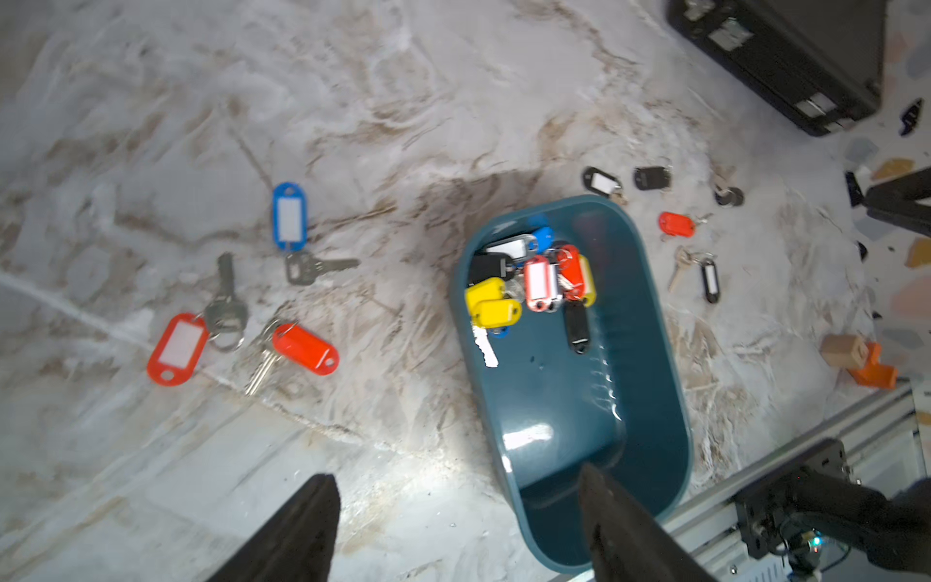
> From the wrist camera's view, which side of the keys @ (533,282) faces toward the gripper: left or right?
left
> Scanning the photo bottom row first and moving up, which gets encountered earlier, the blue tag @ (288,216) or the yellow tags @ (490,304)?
the yellow tags
